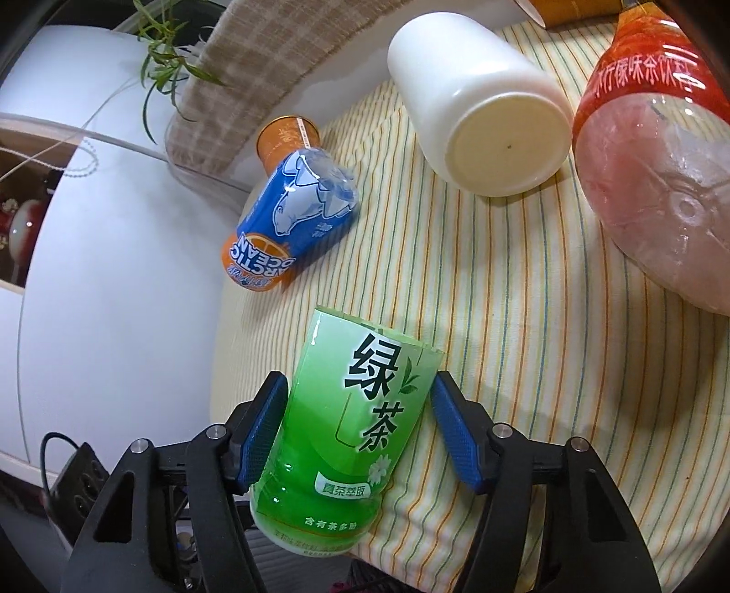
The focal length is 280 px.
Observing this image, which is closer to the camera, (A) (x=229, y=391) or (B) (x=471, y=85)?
(B) (x=471, y=85)

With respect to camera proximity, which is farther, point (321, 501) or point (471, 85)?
point (321, 501)

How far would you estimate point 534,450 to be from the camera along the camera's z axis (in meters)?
0.07

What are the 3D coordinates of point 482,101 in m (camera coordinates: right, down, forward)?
(0.039, -0.064, 0.066)

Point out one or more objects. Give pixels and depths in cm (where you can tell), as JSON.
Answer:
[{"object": "red-labelled clear cup", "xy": [657, 160]}, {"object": "green cup", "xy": [351, 438], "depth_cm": 9.1}]

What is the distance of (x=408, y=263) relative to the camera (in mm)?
154

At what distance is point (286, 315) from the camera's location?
23.8cm

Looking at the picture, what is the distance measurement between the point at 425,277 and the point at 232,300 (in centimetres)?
30.6

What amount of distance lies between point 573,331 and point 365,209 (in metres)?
0.15

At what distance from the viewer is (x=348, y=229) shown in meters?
0.20

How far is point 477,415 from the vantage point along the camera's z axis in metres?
0.08

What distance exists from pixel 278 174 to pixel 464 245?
12.8 centimetres

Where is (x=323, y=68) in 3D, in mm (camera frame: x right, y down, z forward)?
(-39, -252, 222)

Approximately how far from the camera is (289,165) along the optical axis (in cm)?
16.6

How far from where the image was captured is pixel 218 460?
0.199 ft

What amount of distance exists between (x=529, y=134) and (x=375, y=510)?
16.7 centimetres

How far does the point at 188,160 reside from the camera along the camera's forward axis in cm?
38.3
